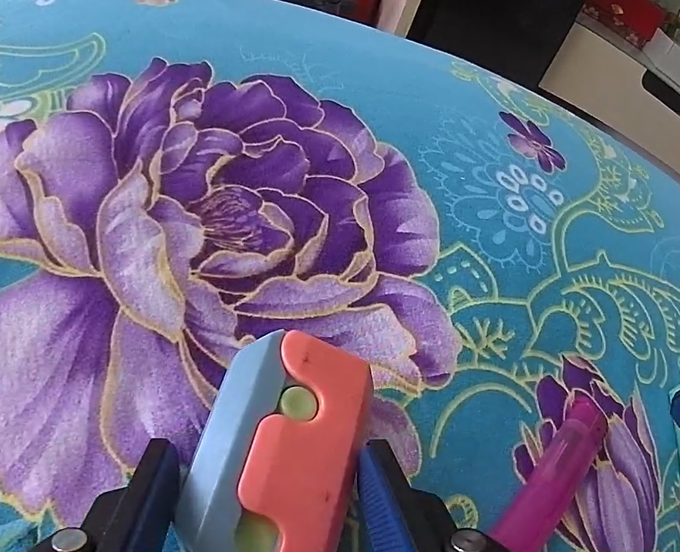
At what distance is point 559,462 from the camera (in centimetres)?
14.5

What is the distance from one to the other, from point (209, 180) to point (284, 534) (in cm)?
13.1

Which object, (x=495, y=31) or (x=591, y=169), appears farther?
(x=495, y=31)

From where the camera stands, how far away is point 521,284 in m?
0.195

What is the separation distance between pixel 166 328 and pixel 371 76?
0.187 m

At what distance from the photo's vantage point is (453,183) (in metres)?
0.217

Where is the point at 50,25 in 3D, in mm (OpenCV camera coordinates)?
(-161, -155, 213)

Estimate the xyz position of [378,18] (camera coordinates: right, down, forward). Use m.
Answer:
(0.125, -0.689, 1.135)

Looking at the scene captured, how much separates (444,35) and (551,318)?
1.093m

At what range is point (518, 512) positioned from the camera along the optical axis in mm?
132

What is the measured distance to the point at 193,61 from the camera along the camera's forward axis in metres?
0.220

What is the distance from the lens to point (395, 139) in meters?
0.222

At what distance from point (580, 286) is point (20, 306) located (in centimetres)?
23.2

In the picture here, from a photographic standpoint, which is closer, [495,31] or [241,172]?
[241,172]

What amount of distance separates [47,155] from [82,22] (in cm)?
12.5

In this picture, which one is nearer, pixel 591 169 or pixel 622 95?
pixel 591 169

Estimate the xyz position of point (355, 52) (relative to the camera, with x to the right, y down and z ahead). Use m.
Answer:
(0.013, -0.135, 0.264)

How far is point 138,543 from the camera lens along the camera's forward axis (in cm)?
7.2

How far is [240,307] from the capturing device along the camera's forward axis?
15.0 centimetres

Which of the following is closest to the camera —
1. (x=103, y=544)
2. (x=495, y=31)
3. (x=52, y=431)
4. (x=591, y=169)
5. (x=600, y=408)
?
(x=103, y=544)

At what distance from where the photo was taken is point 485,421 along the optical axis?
6.06 inches

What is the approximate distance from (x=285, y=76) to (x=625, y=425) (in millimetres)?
234

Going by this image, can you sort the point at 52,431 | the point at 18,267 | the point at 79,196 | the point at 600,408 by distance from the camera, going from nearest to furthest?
the point at 52,431, the point at 18,267, the point at 79,196, the point at 600,408
